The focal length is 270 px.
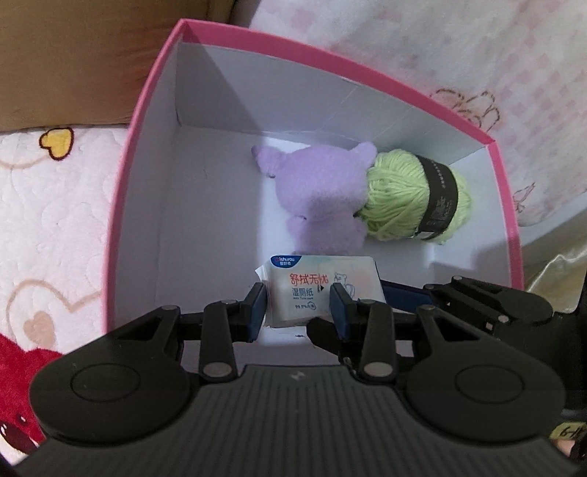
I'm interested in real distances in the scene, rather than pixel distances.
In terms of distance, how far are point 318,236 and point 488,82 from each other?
7.58 inches

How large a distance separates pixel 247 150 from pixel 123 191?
14.5cm

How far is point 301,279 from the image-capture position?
0.15 meters

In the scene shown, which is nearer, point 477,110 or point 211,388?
point 211,388

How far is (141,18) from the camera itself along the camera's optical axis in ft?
0.32

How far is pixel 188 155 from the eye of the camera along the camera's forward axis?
0.656 ft

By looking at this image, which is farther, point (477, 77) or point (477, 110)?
point (477, 110)

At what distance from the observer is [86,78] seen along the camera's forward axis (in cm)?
11.8

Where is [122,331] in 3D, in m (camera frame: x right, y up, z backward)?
(-0.056, -0.034, -0.071)

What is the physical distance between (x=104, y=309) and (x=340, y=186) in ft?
0.57

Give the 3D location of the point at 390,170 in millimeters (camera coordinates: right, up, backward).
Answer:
(76, 45, -207)

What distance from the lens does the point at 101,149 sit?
0.17 metres

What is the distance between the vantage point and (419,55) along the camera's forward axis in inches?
5.81

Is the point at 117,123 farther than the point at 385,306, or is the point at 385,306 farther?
the point at 117,123

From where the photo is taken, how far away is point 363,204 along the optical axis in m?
0.21

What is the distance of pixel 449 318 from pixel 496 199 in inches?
7.82

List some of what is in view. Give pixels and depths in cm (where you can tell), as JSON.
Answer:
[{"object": "gold curtain", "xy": [550, 271]}, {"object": "pink floral pillow", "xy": [441, 54], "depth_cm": 14.3}, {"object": "green yarn ball", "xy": [415, 197], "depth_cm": 19.5}, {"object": "purple plush toy", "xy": [322, 204], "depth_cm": 19.9}, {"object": "pink box", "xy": [140, 121], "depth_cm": 9.3}]

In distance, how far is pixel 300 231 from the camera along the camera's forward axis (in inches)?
7.93
